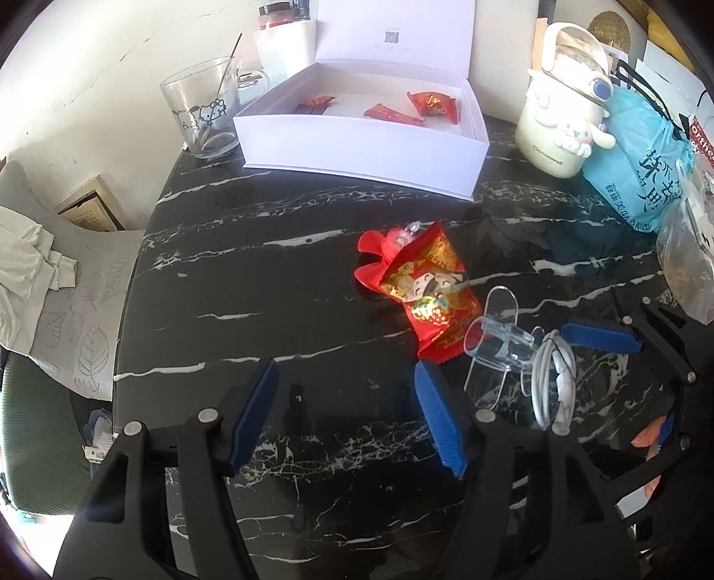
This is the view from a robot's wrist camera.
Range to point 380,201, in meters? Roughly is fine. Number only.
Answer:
0.21
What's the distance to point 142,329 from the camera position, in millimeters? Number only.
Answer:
158
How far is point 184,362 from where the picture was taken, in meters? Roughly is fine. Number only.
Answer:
0.15
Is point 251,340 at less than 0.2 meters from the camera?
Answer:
yep
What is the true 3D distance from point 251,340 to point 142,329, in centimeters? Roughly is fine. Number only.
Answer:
9
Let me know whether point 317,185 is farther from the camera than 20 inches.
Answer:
nope
